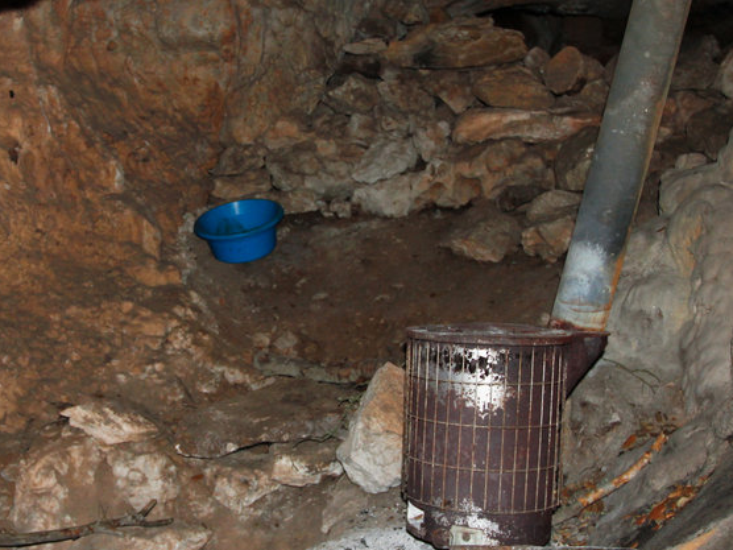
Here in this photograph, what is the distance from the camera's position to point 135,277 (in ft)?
19.7

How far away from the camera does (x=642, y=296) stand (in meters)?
5.07

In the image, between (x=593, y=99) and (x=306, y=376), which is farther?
(x=593, y=99)

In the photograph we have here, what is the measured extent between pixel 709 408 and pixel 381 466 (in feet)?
5.54

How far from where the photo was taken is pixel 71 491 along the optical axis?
490 centimetres

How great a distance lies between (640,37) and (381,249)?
8.92ft

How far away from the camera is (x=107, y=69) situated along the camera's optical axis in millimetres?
6554

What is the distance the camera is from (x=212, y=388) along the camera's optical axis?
578cm

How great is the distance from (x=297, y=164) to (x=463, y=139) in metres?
1.42

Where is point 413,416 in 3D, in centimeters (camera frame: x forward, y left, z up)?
(404, -21, -65)

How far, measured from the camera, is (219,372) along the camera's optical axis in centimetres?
586

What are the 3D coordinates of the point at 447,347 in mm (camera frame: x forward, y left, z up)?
(3884, -350, -319)

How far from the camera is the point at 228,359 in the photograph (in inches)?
235

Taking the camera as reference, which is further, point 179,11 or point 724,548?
point 179,11

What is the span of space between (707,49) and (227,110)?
3.99m

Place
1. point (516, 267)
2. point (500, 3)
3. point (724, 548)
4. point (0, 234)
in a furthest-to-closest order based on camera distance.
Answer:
point (500, 3), point (516, 267), point (0, 234), point (724, 548)

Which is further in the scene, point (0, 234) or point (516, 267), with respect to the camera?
point (516, 267)

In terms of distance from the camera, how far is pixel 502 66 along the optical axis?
24.6 feet

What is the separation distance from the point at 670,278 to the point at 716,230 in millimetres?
367

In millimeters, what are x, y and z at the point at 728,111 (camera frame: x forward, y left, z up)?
(6598, -2612, 1194)

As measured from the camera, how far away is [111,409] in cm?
516

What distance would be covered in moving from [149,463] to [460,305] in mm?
2572

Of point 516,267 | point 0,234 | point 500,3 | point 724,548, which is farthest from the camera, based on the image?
point 500,3
